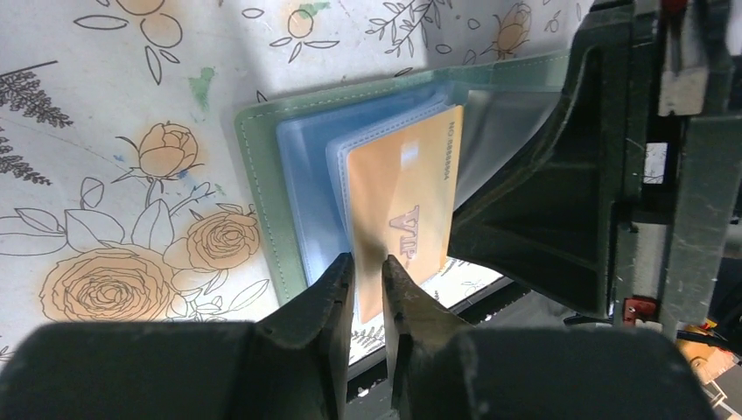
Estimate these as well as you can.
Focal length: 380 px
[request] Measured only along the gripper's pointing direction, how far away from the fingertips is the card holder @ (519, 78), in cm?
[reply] 7 centimetres
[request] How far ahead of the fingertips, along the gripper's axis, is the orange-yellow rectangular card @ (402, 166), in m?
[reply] 0.02 metres
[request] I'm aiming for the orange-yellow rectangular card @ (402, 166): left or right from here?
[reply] Right
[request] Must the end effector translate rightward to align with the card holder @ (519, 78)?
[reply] Yep
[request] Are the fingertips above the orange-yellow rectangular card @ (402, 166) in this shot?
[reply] Nope
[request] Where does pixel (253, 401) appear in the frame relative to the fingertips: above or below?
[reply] Below
